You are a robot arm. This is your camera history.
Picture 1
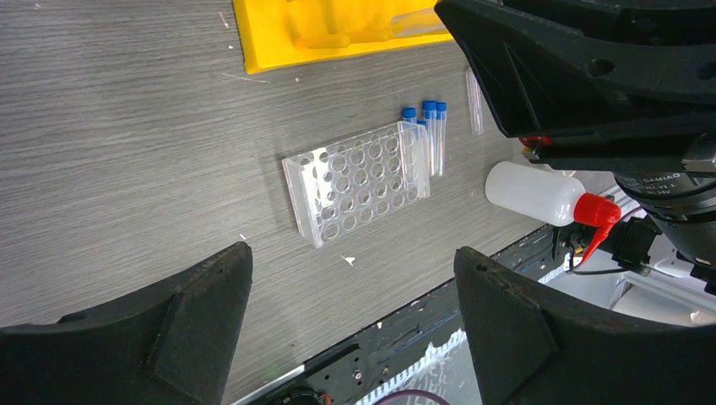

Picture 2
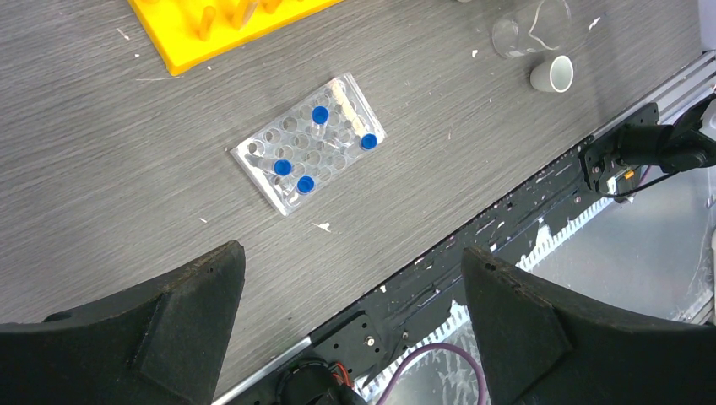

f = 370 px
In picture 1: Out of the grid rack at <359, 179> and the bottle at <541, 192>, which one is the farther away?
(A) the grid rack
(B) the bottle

B

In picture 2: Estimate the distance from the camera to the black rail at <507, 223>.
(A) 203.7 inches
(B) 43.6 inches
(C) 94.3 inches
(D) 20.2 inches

D

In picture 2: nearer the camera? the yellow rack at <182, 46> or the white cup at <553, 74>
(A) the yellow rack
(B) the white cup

A

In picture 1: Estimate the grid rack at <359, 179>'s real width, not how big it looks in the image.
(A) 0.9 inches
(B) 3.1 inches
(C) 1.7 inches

B

